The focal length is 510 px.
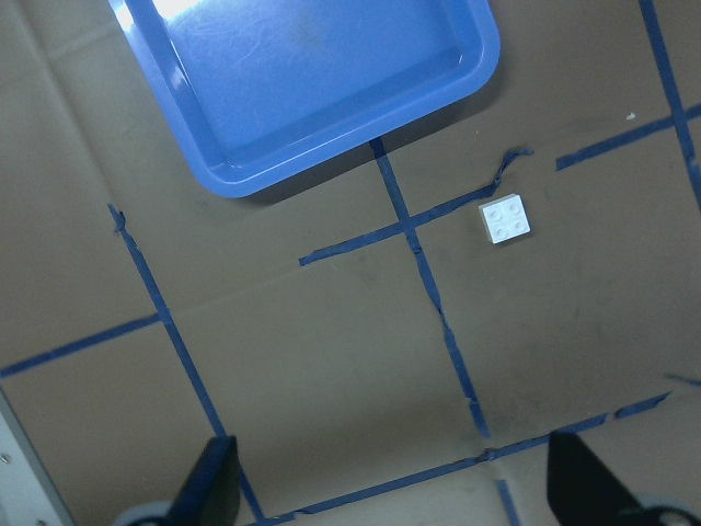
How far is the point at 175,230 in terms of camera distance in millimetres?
461

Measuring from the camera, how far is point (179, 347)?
48.4 centimetres

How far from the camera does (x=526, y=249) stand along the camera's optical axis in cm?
44.7

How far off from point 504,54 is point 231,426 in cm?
41.8

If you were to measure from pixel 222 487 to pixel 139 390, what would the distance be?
0.411 metres

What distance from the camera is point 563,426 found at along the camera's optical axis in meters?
0.479

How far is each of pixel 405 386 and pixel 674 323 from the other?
0.808 feet

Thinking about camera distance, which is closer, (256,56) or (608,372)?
(256,56)

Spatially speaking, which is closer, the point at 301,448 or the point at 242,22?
the point at 242,22

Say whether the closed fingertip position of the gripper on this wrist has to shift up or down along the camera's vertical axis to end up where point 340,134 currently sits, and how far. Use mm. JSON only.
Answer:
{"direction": "up", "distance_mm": 162}

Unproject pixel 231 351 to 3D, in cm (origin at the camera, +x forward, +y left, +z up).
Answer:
(48.2, 11.5, -8.3)

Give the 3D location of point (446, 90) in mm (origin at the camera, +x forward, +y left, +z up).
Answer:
(393, -72, 133)

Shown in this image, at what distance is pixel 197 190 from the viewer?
0.453 meters

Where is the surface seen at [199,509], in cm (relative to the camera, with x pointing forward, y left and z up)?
(11.1, 3.3, -5.3)

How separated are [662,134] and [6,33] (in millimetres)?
563

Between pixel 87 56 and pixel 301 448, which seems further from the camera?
pixel 301 448

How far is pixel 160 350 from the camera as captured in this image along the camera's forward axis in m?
0.486

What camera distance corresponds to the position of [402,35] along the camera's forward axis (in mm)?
417

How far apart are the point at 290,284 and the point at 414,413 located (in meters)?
0.170

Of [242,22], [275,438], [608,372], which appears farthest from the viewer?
[275,438]

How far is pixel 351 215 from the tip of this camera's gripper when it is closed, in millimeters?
306

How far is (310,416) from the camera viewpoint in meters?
0.491

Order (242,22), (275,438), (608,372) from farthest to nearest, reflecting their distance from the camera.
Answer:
(275,438) → (608,372) → (242,22)

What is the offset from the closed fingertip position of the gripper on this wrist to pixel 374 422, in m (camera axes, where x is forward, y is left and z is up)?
(0.328, -0.009, -0.095)

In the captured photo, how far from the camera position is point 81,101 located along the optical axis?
443mm

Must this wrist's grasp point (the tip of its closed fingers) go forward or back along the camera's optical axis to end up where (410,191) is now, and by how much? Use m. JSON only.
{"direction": "forward", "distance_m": 0.282}

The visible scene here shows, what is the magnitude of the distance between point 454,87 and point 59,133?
0.343 m
